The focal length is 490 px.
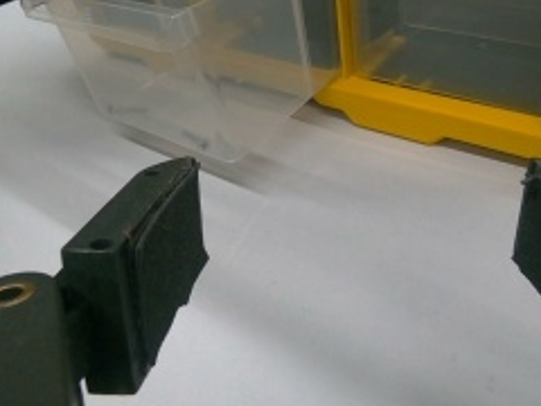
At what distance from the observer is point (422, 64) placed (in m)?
0.249

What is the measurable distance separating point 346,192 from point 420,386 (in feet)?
0.350

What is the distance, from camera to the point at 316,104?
314mm

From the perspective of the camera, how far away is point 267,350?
188mm

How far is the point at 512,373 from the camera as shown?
0.536 ft

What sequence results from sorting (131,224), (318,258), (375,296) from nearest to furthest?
(131,224)
(375,296)
(318,258)

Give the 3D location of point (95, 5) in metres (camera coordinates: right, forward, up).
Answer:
(-0.077, 0.221, 0.087)

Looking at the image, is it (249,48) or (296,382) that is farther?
(249,48)

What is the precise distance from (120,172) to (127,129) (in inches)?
1.94

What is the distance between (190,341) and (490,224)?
0.138 metres

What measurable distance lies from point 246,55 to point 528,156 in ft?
0.470

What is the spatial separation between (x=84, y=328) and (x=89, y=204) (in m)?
0.215

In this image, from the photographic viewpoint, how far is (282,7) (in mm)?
228

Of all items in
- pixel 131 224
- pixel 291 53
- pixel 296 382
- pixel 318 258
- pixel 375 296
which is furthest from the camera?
pixel 291 53

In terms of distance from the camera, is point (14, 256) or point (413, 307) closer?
point (413, 307)

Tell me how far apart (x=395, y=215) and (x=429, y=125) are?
0.191 ft

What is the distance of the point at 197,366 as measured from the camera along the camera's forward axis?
189 mm

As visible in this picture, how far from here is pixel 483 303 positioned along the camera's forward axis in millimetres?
185

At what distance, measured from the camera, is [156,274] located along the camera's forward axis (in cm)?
8.4

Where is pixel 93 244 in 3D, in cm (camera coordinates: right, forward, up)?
(-2.6, 7.5, -0.6)

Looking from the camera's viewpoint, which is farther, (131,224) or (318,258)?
(318,258)

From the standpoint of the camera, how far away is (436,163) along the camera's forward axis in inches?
9.91

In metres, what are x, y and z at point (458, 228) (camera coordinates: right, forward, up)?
(0.086, 0.216, -0.012)
